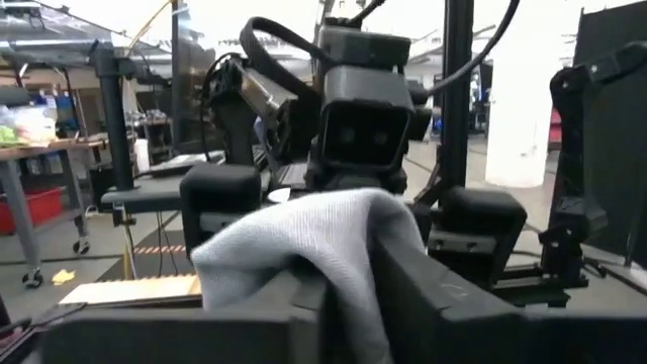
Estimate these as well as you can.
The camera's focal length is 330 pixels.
Prompt: Should you shift left or right to be lined up with the towel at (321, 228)?
Response: left

Prompt: Relative to the claw's center line in the wrist camera, how far up or down is the towel? No need to be exact.
Response: up 18 mm

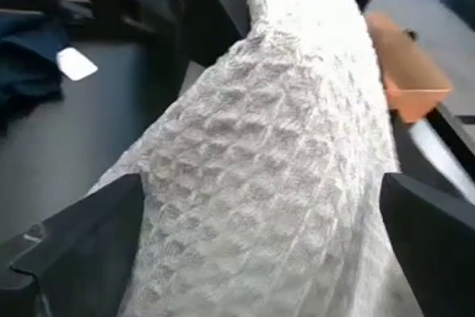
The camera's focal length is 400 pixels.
Prompt: Relative to the claw's center line in the wrist camera, how far up or down is the light grey towel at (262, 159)? No need to be exact.
Response: up 16 mm

